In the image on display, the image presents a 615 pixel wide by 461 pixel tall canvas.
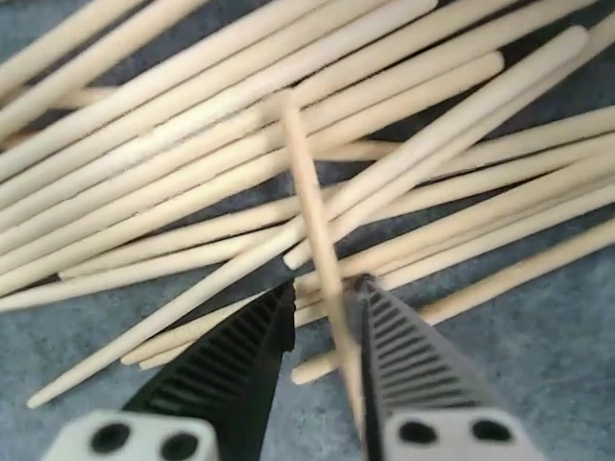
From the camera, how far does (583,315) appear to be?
125mm

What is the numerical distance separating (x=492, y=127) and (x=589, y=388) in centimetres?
8.9

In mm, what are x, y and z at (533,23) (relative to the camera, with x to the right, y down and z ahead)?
(52, -47, 99)

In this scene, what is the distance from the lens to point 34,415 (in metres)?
0.157

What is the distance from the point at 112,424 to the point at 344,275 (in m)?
0.068

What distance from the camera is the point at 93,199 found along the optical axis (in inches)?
4.71

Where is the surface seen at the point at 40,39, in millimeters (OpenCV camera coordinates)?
(-67, -48, 110)

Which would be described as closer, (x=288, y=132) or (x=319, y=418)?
(x=288, y=132)

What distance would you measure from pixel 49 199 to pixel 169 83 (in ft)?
0.157

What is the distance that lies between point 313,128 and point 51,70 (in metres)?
0.071

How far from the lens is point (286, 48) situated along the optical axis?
103 mm

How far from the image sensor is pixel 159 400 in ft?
0.281

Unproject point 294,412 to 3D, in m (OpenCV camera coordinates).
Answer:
(-0.004, 0.061, 0.145)

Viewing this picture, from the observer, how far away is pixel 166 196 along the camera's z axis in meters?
0.118

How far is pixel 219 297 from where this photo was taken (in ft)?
0.440

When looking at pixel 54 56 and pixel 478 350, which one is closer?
pixel 54 56

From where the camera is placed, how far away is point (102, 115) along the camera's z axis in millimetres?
112

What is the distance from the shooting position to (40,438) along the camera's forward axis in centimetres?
16.0

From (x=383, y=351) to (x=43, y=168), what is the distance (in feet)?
0.331

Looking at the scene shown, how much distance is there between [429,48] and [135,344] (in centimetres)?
12.0

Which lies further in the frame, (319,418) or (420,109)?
(319,418)
